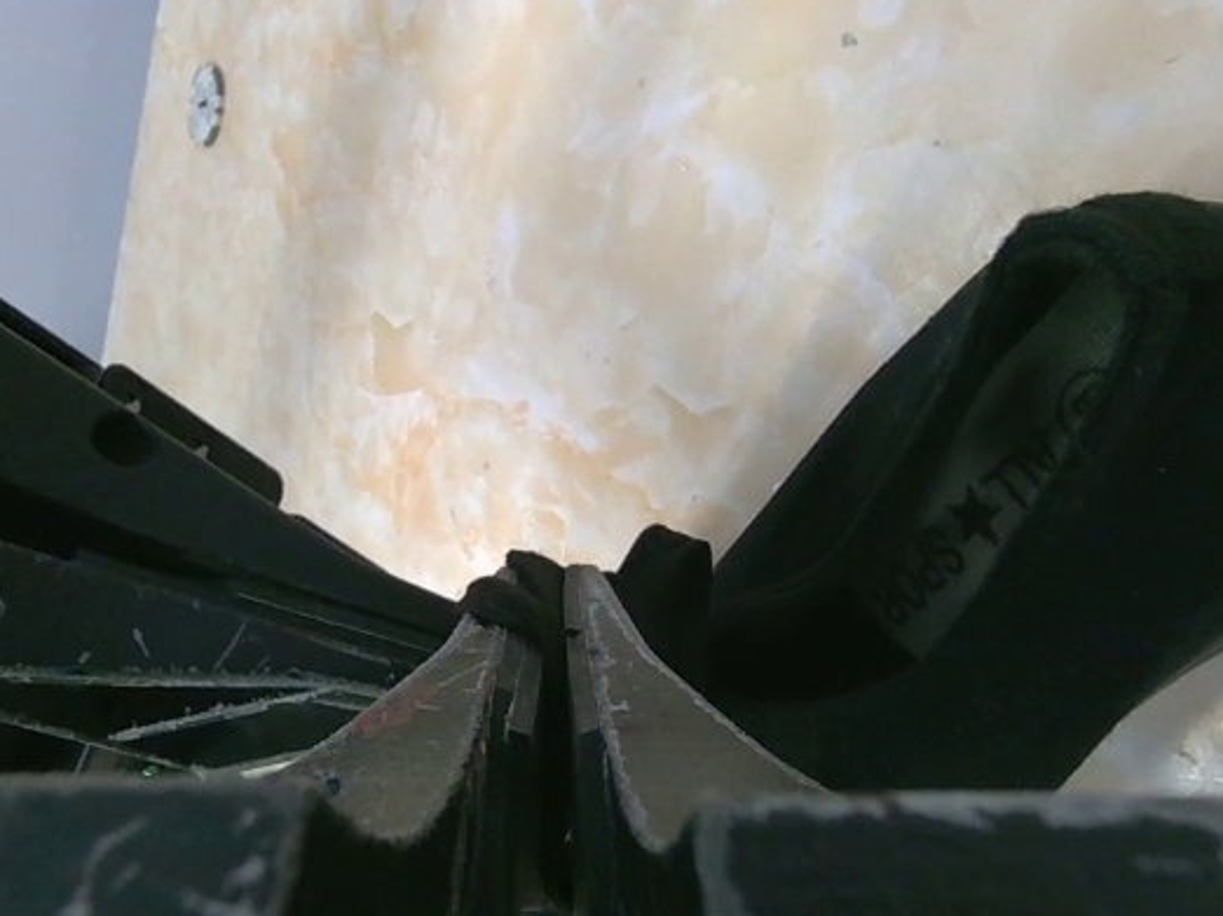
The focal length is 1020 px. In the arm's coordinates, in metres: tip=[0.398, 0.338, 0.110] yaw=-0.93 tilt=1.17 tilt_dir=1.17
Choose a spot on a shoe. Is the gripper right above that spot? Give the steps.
Shoe: pixel (1104, 472)
Going straight down, the gripper lands at: (787, 565)
Gap right in the image: about 0.066 m
Gap up in the image: about 0.016 m
Image right, in the arm's axes = (cos(yaw), sin(yaw)) = (cos(-0.93), sin(-0.93)) = (0.598, -0.802)
Image up, in the arm's axes = (-sin(yaw), cos(yaw)) = (0.802, 0.598)
Move = gap right * image right + gap up * image up = 0.066 * (0.598, -0.802) + 0.016 * (0.802, 0.598) = (0.052, -0.043) m
Goal = tip + move = (0.398, 0.338) + (0.052, -0.043) = (0.450, 0.295) m
Length of the move = sqrt(0.052^2 + (-0.043)^2) = 0.067 m
Lined up (within 0.02 m)? 0.067 >= 0.02, so no
